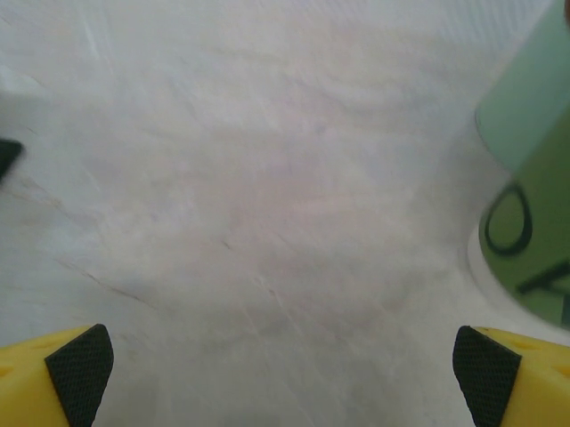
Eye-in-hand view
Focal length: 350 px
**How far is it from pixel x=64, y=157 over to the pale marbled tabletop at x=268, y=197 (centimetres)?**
Straight line: 10.0 cm.

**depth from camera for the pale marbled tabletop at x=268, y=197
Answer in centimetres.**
Depth: 16.6 cm.

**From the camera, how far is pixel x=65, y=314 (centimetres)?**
Looks like 12.7 cm.

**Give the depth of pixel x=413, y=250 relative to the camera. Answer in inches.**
Roughly 6.2 in.

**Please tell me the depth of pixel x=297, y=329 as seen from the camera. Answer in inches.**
Approximately 5.2 in.

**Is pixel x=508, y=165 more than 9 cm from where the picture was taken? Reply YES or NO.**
YES

